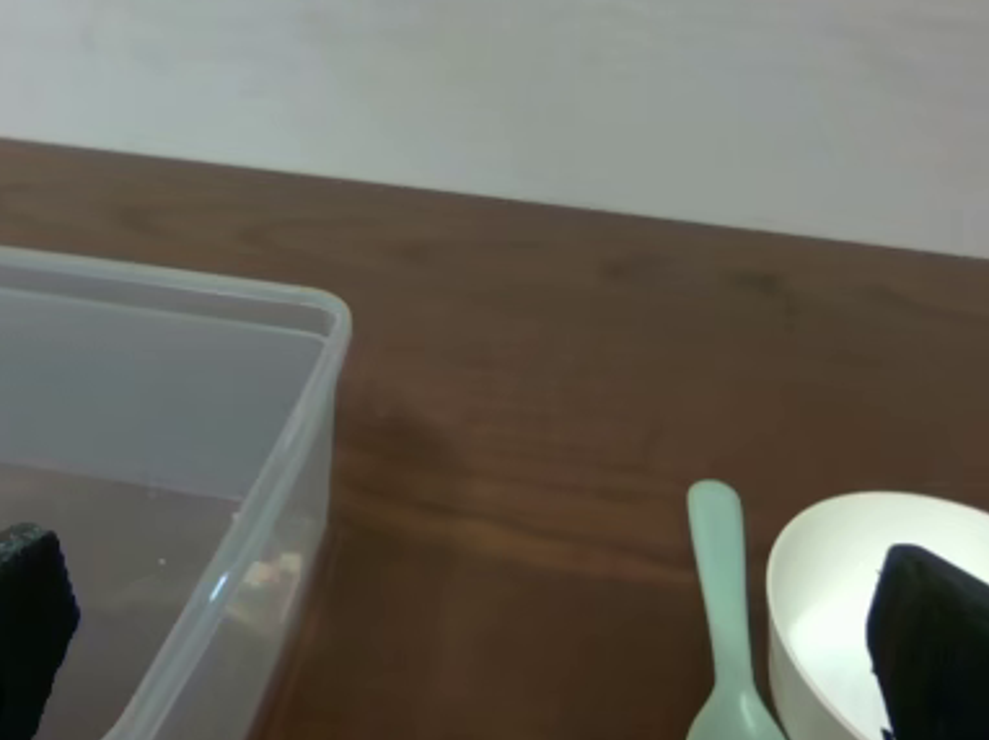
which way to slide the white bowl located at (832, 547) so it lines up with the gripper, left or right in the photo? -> left
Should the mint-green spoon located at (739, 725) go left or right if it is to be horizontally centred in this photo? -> left
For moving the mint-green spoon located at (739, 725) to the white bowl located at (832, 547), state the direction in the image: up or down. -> up
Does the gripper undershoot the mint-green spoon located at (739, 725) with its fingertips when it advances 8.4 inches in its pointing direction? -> no
